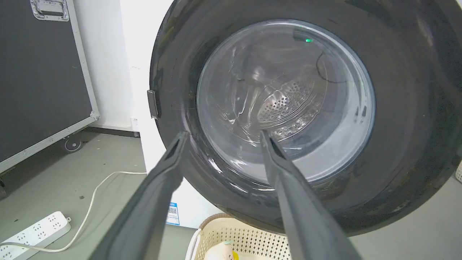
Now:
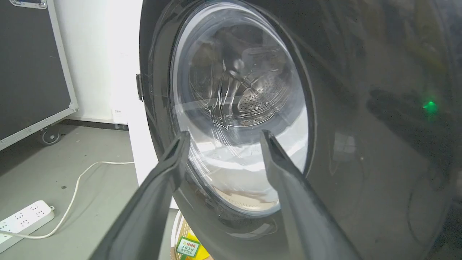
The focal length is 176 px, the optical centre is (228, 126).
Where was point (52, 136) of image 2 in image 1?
[74, 144]
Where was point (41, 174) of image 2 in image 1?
[61, 183]
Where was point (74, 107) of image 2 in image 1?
[96, 115]
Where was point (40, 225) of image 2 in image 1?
[56, 238]
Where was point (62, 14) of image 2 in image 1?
[84, 26]
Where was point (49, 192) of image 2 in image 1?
[67, 202]
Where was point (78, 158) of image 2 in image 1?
[97, 167]
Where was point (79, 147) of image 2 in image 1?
[99, 156]
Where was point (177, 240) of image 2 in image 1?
out of view
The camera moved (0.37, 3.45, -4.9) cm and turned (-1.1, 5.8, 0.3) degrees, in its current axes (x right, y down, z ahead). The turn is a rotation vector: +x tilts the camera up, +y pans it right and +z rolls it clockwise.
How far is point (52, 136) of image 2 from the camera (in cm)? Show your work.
Same point in image 1: (74, 144)
Lens distortion: too large to triangulate
Depth ≈ 93.5 cm
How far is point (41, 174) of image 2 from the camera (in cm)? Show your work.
Same point in image 1: (61, 183)
Lens distortion: too large to triangulate
Depth ≈ 73.8 cm
